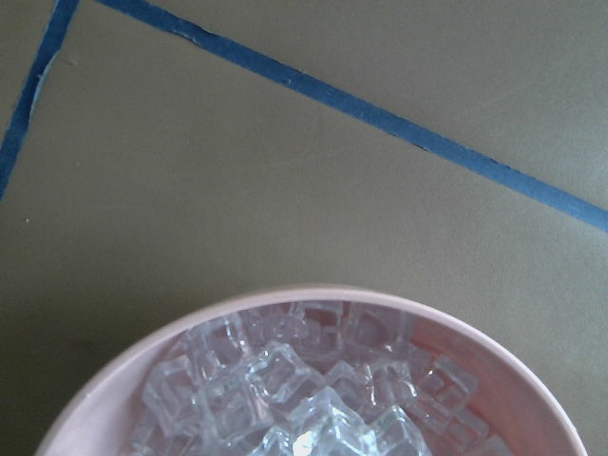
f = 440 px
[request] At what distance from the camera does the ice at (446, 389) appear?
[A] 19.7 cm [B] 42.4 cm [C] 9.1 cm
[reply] [A] 19.7 cm
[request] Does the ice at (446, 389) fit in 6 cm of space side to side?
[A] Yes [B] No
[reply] [A] Yes
